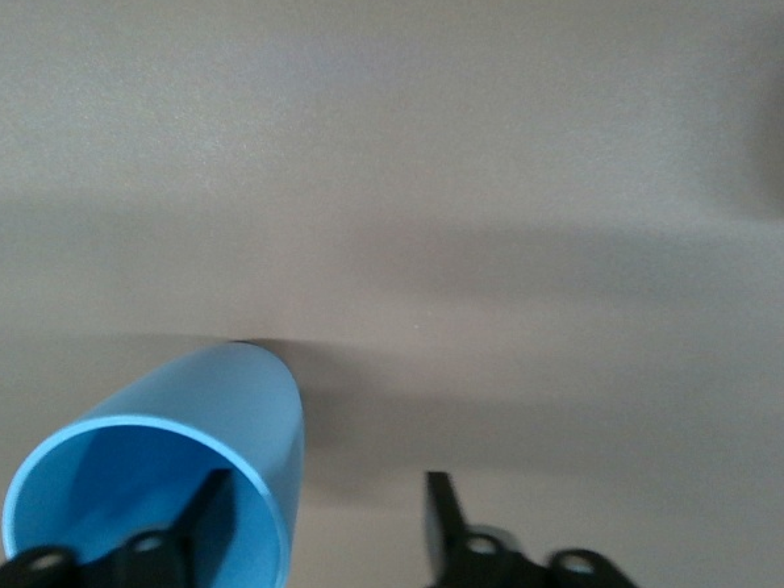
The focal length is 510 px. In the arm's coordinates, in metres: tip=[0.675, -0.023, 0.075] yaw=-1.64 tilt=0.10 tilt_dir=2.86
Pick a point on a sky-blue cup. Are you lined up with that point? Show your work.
Sky-blue cup: pixel (172, 486)
Where the gripper would land: (345, 402)
Offset right in the picture ≈ -0.069 m
Offset up in the picture ≈ -0.020 m
Picture right, in the arm's axes = (cos(yaw), sin(yaw)) = (cos(-1.64), sin(-1.64)) = (-0.069, -0.998)
Picture up, in the arm's axes = (-sin(yaw), cos(yaw)) = (0.998, -0.069)
Move = offset right × picture right + offset up × picture up = -0.069 × (-0.069, -0.998) + (-0.020) × (0.998, -0.069) = (-0.015, 0.070) m
New position = tip + move = (0.675, -0.023) + (-0.015, 0.070) = (0.660, 0.047) m
Distance to move = √((-0.015)² + 0.070²) = 0.072 m
Lined up (within 0.02 m)? 0.072 ≥ 0.02, so no
